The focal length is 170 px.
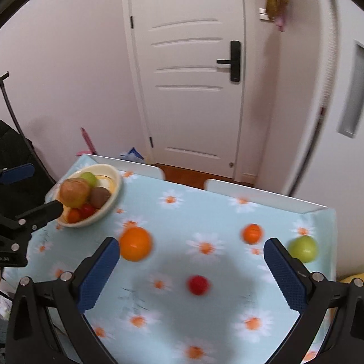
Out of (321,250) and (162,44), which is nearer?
(321,250)

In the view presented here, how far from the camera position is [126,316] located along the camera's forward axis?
0.20 metres

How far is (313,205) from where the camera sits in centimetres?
26.9

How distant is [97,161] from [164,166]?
1.17m

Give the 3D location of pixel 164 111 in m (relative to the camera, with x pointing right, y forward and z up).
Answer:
(-0.143, 1.252, 0.543)

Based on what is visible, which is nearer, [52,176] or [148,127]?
[52,176]

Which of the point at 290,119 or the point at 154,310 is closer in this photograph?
the point at 154,310

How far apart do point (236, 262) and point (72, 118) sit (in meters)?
1.02

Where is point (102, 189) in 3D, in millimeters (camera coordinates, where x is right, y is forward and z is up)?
(-174, 349, -14)

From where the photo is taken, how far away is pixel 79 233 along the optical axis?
1.033ft

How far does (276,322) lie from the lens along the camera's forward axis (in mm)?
163

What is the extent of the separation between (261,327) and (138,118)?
147.5 cm

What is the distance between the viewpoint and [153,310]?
0.671ft

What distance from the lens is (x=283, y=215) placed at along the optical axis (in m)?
0.30

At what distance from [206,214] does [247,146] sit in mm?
997

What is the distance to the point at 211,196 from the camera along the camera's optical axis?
35.6 centimetres

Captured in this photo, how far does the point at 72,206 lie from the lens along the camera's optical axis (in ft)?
0.99
